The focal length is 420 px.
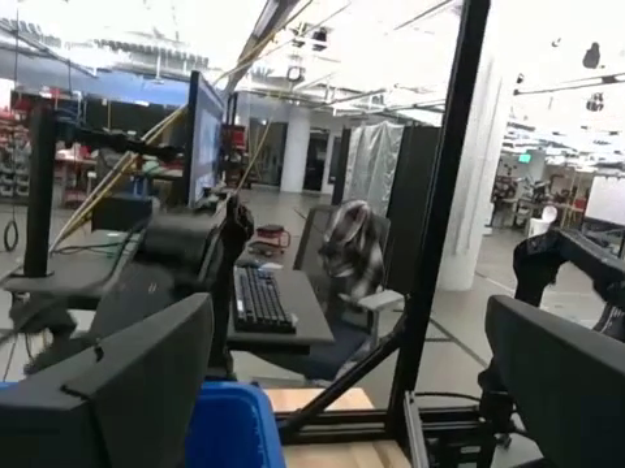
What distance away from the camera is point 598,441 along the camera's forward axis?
70 mm

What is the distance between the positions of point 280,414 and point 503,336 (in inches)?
32.01

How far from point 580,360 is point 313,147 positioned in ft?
17.596

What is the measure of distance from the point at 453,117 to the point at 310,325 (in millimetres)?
665

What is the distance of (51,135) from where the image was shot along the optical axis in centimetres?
93.2

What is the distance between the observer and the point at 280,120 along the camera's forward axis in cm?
521.8

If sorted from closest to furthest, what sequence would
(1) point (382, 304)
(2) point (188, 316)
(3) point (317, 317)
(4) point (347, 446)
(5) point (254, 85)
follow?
(2) point (188, 316), (4) point (347, 446), (3) point (317, 317), (1) point (382, 304), (5) point (254, 85)

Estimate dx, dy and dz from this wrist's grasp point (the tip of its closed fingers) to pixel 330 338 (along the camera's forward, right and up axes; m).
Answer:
(0.961, 0.034, -0.246)

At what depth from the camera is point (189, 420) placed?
0.091m

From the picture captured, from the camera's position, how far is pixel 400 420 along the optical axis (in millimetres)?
824

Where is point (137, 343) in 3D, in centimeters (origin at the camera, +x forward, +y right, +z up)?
(7.5, -3.1, -2.0)

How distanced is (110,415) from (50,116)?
1057mm

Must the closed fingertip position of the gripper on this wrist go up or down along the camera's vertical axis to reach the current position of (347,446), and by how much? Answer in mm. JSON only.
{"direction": "down", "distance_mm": 389}

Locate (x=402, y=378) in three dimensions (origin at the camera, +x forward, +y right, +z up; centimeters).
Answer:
(80.2, 17.3, -27.8)

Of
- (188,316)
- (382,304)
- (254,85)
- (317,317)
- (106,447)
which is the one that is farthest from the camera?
(254,85)

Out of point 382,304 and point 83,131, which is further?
point 382,304

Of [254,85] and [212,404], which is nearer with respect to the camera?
[212,404]

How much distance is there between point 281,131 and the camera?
5.241 metres

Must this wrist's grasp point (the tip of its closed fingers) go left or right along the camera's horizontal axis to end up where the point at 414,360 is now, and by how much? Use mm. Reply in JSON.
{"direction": "right", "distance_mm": 182}

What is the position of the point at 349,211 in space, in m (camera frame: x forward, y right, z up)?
(2.186, 0.192, 0.117)

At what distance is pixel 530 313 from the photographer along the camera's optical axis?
90mm

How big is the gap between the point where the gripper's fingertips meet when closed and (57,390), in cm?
6.9

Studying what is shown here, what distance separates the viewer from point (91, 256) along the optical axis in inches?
46.89

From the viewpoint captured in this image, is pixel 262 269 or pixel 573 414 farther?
pixel 262 269

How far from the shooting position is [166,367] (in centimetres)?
7.8

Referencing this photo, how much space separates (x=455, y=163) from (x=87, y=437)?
0.699 m

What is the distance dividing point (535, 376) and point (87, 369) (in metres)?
0.084
